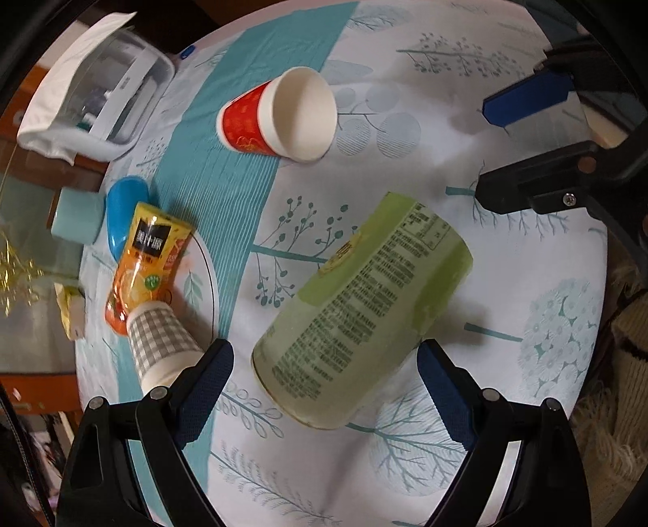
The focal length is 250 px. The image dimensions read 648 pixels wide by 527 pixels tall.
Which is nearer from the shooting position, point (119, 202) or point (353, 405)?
point (353, 405)

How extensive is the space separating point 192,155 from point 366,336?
28.5 centimetres

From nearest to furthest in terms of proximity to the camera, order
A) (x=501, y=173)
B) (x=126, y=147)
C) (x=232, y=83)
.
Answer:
(x=501, y=173)
(x=232, y=83)
(x=126, y=147)

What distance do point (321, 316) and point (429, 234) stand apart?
0.053 m

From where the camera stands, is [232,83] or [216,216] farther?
[232,83]

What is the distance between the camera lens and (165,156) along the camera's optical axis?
10.81 inches

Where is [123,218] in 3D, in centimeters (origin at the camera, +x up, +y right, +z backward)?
(6.4, -22.3, -20.8)

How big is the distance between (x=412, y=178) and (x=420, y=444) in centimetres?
17.5

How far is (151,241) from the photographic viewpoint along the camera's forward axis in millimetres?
175

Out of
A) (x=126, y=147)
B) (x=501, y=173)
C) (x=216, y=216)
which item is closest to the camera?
(x=501, y=173)

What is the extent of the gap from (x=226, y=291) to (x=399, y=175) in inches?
6.26

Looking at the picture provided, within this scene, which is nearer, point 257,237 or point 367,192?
point 367,192

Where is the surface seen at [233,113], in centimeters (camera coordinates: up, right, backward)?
(11.8, -6.6, -14.7)

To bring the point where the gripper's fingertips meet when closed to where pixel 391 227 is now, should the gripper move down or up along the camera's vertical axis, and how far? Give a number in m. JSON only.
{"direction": "up", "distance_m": 0.054}

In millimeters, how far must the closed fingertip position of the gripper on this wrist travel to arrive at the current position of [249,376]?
85

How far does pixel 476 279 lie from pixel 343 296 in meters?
0.090

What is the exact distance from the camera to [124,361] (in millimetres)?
262

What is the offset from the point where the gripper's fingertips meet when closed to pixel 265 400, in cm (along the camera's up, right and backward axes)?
(-6.0, -4.2, -3.8)

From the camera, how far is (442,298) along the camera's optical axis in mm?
92

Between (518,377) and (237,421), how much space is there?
8.43 inches

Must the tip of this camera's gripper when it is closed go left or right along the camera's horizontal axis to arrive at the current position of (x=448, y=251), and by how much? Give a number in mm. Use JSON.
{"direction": "right", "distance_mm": 49}

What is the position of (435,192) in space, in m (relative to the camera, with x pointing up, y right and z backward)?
(0.053, 0.073, -0.142)

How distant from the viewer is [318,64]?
0.194 meters

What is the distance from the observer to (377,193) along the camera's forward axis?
15.7 cm

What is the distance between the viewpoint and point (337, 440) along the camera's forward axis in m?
0.145

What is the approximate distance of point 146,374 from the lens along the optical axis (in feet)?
0.439

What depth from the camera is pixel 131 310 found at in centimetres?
17.7
